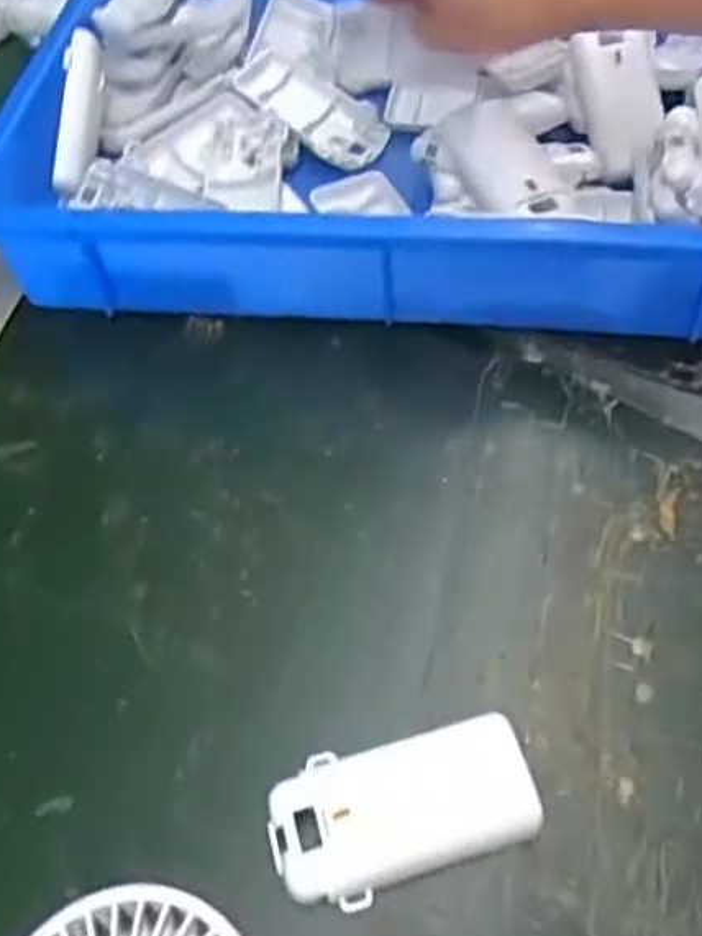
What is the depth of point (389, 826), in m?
0.33
